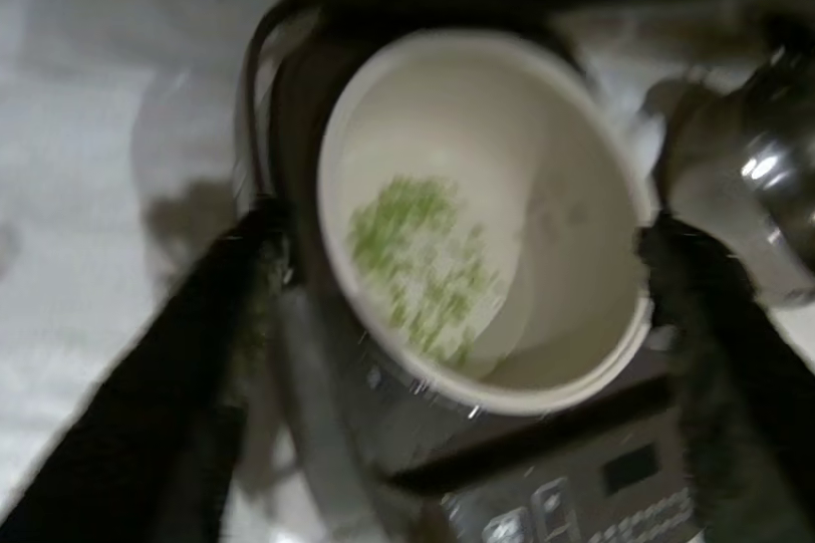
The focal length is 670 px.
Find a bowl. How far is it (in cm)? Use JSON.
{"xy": [485, 200], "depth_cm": 48.7}
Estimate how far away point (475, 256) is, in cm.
48.7
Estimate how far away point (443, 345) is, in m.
0.450
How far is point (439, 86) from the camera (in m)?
0.435
